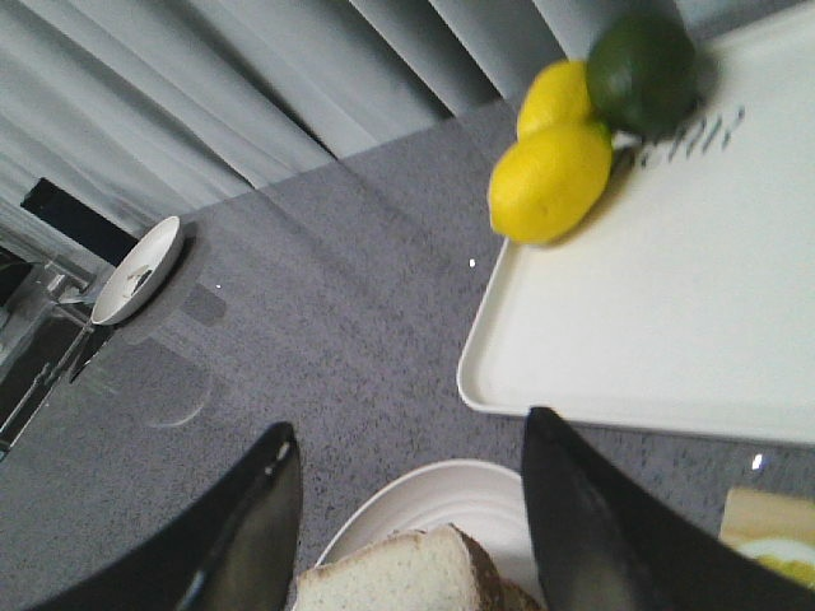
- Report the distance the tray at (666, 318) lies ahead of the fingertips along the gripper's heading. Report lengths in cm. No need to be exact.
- 21 cm
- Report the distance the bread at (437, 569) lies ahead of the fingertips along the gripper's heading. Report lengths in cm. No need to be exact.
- 11 cm
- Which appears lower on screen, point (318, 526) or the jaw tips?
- point (318, 526)
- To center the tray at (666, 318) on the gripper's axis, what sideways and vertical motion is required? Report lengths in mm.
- 133 mm to the right, 59 mm down
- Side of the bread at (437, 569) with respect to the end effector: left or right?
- right
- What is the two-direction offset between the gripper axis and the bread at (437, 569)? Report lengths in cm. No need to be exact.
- 1 cm to the right, 13 cm down
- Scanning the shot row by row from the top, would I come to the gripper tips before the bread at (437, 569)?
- yes
